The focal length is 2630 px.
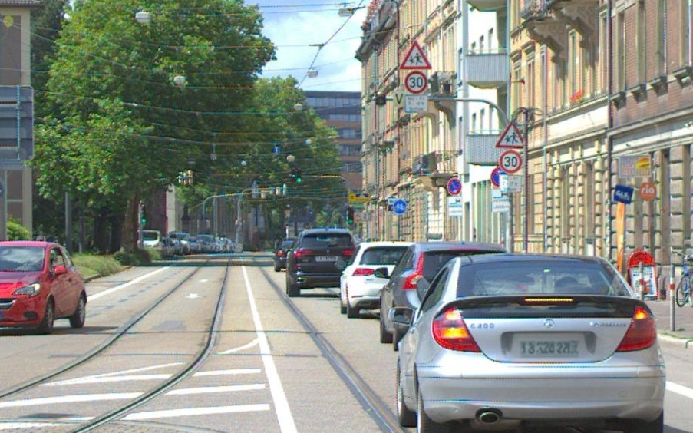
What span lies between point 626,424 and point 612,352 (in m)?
0.49

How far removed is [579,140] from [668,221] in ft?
48.1

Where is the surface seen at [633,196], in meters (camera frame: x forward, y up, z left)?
(65.63, 0.47, -7.15)

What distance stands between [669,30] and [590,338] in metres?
44.6

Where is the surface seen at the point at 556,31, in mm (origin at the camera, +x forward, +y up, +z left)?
(76303, 5320, -6063)

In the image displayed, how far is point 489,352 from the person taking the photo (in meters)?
17.6

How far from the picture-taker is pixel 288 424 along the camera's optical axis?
69.2ft

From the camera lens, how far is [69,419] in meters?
21.6

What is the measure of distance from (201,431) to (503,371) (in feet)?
11.4

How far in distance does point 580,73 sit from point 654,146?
52.1 feet

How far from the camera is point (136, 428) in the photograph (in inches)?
817

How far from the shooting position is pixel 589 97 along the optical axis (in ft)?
249

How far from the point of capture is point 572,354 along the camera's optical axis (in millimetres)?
17514

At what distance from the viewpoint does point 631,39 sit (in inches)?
2664

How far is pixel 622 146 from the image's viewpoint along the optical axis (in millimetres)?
67774

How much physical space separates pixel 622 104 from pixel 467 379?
5147 cm

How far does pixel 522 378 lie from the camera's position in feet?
57.3

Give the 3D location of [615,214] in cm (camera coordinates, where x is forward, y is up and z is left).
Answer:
(7106, 6, -727)
